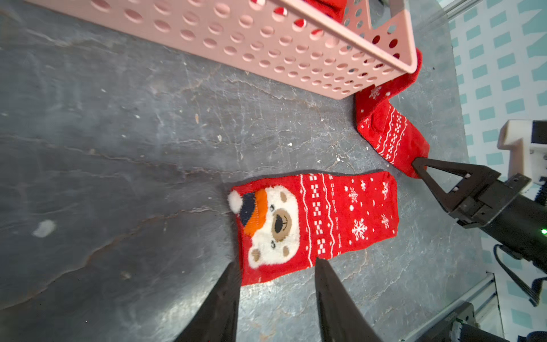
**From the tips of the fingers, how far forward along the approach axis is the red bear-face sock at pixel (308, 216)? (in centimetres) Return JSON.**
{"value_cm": 8.4}

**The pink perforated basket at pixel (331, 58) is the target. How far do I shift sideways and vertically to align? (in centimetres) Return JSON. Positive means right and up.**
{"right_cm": 4.5, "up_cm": 9.0}

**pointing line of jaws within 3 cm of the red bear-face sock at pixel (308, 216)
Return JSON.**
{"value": false}

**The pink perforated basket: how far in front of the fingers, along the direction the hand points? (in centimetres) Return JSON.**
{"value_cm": 11.6}

